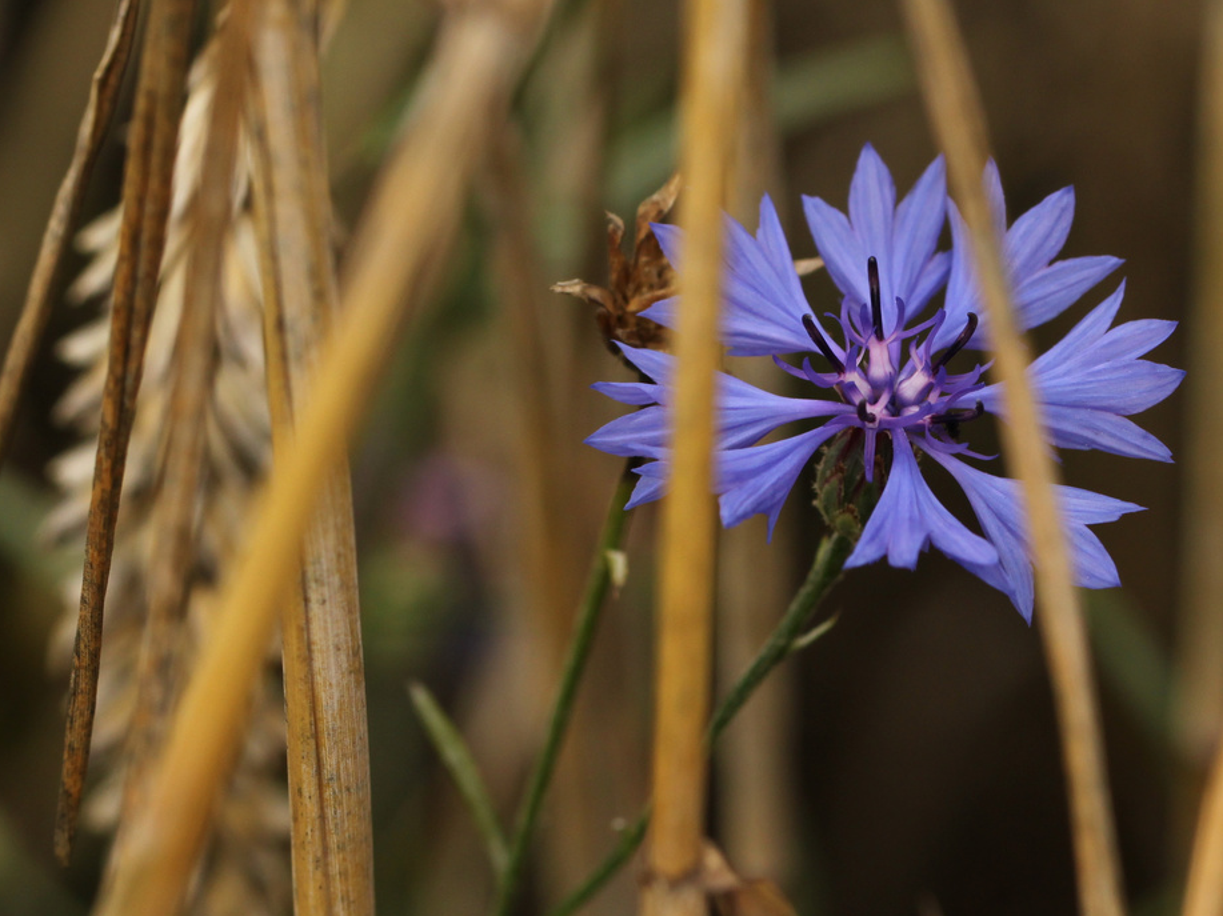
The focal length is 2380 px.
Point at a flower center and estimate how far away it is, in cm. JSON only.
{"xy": [892, 364], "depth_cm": 17.3}
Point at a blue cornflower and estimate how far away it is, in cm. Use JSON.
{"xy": [907, 375], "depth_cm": 17.2}
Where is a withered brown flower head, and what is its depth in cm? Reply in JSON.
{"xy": [632, 278], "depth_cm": 15.7}
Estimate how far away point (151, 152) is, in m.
0.156
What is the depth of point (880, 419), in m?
0.168
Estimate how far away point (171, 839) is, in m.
0.126
